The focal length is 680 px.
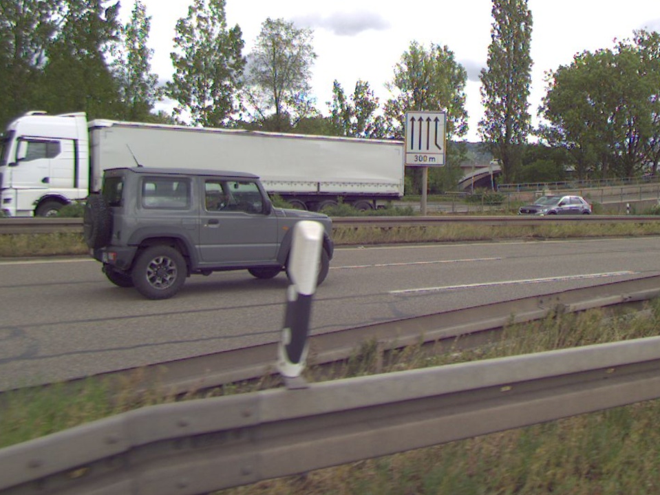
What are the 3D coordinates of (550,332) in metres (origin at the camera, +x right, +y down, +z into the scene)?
(1.85, 0.69, 5.63)

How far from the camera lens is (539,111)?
2659 inches

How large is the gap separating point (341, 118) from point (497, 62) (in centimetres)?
1865

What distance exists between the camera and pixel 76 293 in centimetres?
938

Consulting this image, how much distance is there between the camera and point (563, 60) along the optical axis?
2620 inches

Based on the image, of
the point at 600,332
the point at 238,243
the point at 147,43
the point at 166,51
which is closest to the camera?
the point at 600,332

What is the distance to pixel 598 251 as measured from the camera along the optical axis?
1650 cm

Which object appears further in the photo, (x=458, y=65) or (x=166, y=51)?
(x=458, y=65)

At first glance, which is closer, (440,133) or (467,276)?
(467,276)

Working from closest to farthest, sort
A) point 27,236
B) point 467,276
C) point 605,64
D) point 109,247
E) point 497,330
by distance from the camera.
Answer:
point 497,330 → point 27,236 → point 109,247 → point 467,276 → point 605,64

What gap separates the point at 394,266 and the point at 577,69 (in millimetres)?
58812

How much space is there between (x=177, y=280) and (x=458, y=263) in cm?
575

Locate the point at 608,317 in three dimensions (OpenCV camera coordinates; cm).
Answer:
(259, 62, 622)

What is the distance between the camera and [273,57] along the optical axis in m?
46.5

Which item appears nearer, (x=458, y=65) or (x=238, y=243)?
(x=238, y=243)

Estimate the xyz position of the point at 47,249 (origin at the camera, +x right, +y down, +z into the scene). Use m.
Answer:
(-3.52, 0.01, 8.74)

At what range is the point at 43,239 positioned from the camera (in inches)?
327

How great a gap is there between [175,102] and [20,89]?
1222 cm

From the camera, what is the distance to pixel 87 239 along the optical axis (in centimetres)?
864

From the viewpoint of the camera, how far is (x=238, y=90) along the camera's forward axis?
4727cm

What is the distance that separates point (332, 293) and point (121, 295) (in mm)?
2793

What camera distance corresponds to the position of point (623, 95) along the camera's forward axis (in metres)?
61.0

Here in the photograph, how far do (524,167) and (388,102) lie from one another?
20530 millimetres
